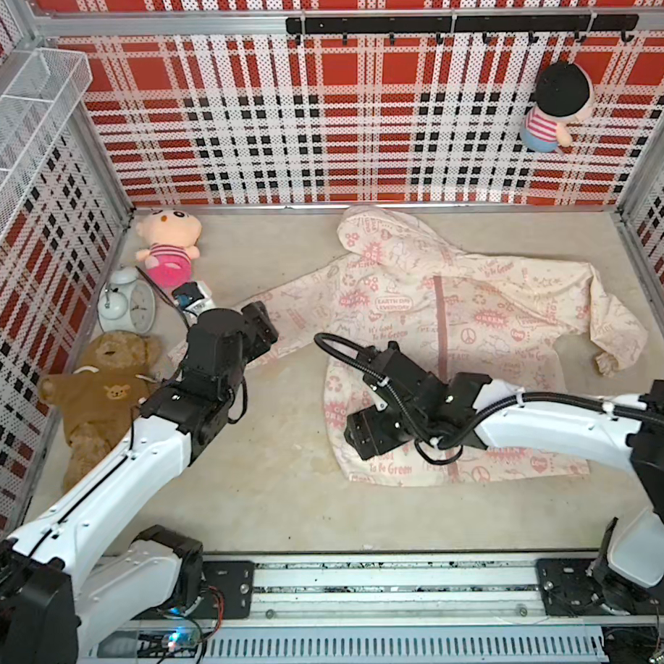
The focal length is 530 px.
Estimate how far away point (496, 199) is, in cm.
127.2
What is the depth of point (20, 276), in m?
0.904
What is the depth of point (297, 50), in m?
0.979
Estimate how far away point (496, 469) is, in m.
0.851
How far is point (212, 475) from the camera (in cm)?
85.8
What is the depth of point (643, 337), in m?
0.962
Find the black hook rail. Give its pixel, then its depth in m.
(581, 24), 0.899 m
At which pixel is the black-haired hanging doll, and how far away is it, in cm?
(565, 87), 93.9 cm
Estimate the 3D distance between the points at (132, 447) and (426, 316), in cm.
61.2
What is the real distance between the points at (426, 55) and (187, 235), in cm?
59.7
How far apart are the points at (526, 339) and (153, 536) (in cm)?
68.7
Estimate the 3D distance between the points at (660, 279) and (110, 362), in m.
1.118
